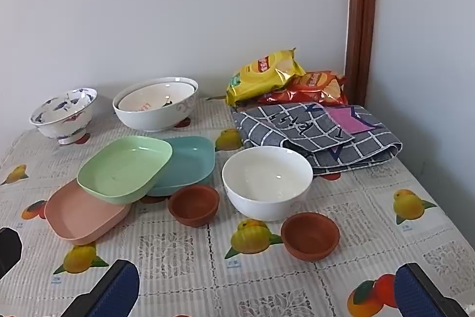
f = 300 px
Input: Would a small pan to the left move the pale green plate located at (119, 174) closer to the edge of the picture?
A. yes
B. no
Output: B
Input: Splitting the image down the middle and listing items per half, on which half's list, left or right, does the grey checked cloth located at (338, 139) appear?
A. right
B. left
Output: A
